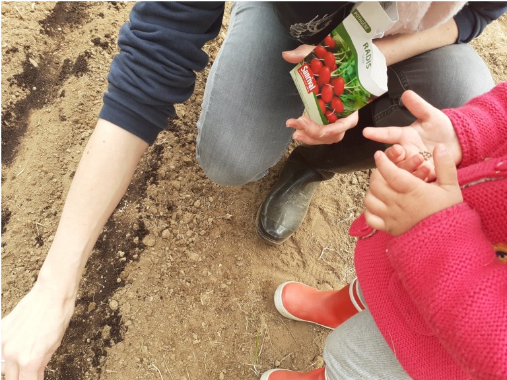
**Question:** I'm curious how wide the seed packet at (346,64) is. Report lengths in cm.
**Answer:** 8.8 cm

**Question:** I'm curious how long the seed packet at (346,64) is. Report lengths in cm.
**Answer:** 14.9 cm

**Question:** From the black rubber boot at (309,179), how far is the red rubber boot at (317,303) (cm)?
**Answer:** 20.9 cm

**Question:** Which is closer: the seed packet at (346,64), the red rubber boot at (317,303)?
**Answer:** The seed packet

